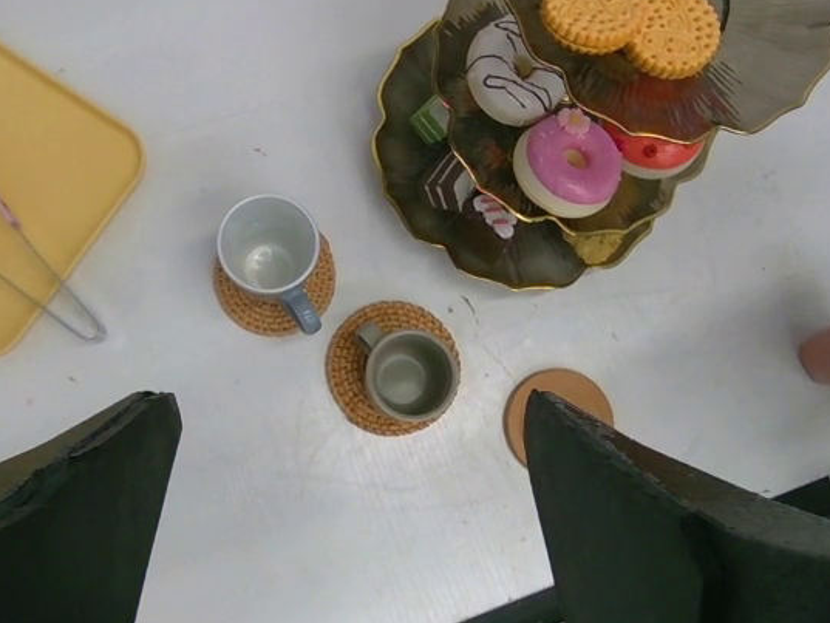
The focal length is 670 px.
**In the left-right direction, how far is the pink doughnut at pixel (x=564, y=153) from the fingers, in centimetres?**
13cm right.

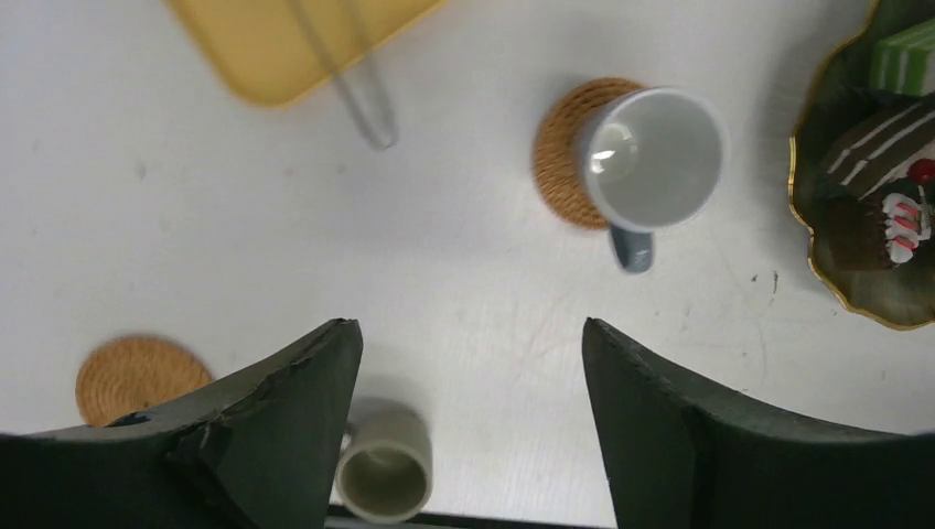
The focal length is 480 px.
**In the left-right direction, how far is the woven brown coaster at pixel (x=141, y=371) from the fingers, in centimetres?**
25cm left.

